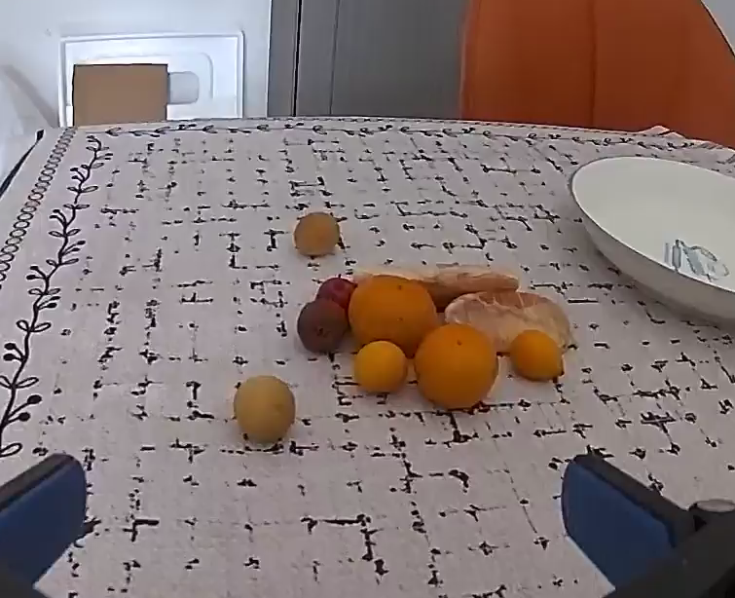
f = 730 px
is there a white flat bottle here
No.
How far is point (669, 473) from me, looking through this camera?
30.4 cm.
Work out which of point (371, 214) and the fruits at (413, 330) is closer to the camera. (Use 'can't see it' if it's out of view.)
The fruits at (413, 330).
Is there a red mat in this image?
No.
